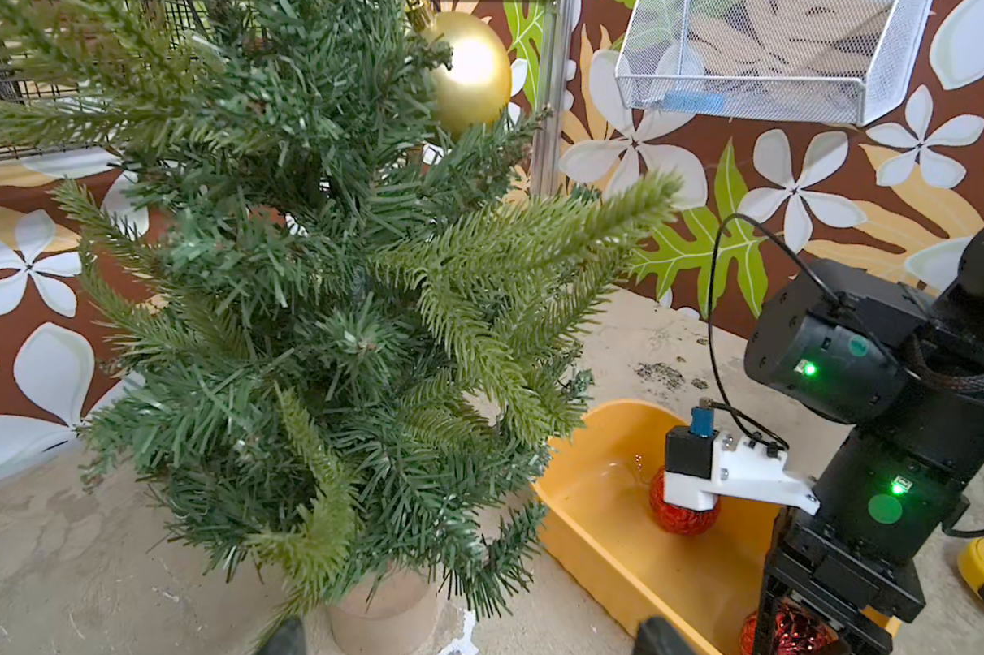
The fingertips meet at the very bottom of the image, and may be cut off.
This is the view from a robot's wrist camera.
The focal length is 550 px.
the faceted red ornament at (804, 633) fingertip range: 12.1 inches
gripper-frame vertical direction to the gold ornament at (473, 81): up
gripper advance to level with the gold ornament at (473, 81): 8.2 inches
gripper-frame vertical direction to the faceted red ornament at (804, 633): down
